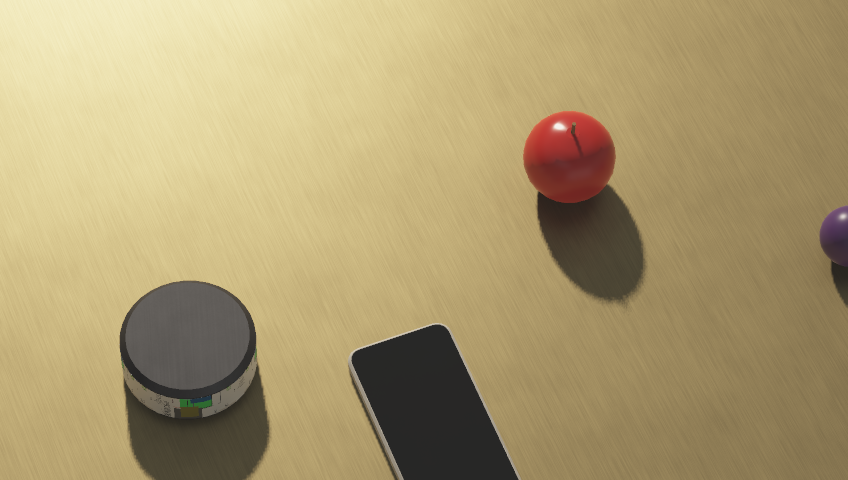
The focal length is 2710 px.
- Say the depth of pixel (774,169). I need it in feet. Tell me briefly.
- 5.9 feet.
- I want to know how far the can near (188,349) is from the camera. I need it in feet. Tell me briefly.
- Estimated at 5.5 feet.
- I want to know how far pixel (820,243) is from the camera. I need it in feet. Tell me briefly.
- Looks like 5.8 feet.
